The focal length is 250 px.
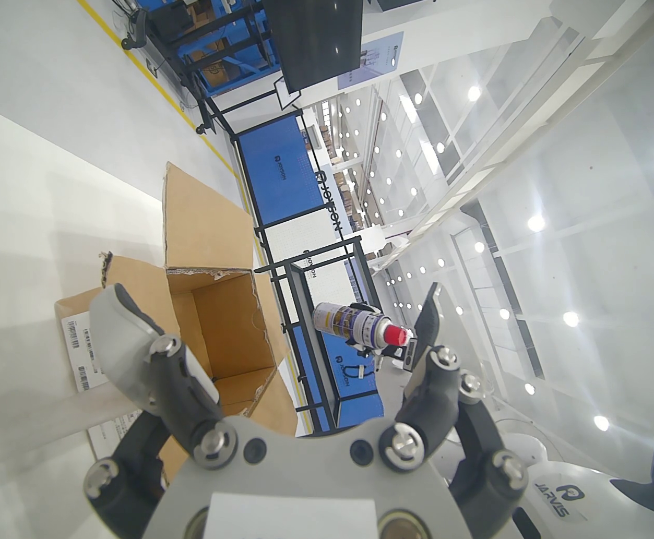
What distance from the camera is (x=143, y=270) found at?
235 mm

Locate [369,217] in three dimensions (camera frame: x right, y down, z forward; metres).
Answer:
(0.996, -1.206, 5.953)

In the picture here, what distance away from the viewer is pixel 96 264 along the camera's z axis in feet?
1.149

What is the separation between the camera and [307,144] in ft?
11.967

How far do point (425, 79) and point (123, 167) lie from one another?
4.999m

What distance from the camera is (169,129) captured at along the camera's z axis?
6.392 ft

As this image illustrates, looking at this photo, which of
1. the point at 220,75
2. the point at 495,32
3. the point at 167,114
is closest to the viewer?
the point at 167,114

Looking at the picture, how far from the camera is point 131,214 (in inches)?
17.69

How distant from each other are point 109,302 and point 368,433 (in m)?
0.094

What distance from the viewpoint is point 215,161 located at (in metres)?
2.782

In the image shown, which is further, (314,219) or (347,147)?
(347,147)

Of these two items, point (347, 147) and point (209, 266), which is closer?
point (209, 266)

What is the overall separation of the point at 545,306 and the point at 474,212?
81.14 inches

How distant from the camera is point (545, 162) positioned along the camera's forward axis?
3.900 metres

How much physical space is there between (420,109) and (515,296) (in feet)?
12.862

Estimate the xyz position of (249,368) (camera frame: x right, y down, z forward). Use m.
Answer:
(-0.175, 0.224, 0.549)

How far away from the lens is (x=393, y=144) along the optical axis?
18.265 ft

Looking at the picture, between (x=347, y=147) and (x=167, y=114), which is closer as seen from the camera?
(x=167, y=114)

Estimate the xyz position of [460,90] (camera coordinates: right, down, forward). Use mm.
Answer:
(2317, -3098, 4355)

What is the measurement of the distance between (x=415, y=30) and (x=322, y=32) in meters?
1.492

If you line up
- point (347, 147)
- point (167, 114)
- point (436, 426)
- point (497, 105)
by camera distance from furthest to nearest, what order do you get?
1. point (347, 147)
2. point (497, 105)
3. point (167, 114)
4. point (436, 426)

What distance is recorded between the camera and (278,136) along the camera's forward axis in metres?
3.602

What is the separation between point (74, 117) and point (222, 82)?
229.0 centimetres
